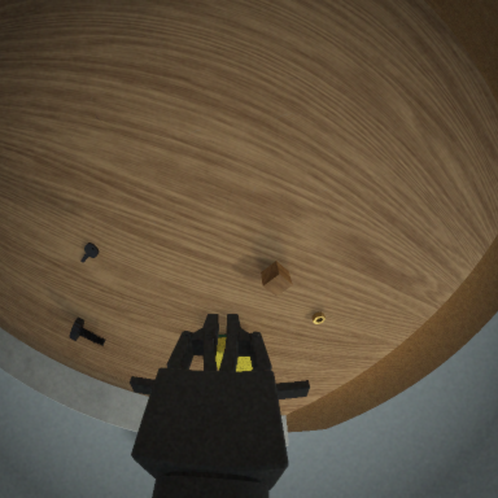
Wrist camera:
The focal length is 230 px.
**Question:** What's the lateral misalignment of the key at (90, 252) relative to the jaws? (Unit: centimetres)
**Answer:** Relative to the jaws, the side-to-side position of the key at (90, 252) is 19.4 cm to the left.

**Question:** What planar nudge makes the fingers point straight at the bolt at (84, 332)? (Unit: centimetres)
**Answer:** In the wrist camera view, aligning the jaws with the bolt at (84, 332) takes a move of 28.3 cm to the left and 15.7 cm down.

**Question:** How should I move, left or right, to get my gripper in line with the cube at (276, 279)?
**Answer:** To line up with the cube at (276, 279), the gripper must shift right.

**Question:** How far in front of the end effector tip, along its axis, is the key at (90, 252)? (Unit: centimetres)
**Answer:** The along-axis distance from the fingertips to the key at (90, 252) works out to 11.1 cm.

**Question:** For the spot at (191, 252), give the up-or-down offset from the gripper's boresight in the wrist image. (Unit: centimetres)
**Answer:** In the eye-in-hand camera, the up/down gap between the gripper's aim and the spot at (191, 252) is 1.8 cm up.

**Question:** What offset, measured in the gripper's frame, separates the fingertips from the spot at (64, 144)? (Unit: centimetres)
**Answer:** To land the fingertips on the spot at (64, 144), translate the gripper 19.0 cm to the left, 16.5 cm up and 7.5 cm forward.

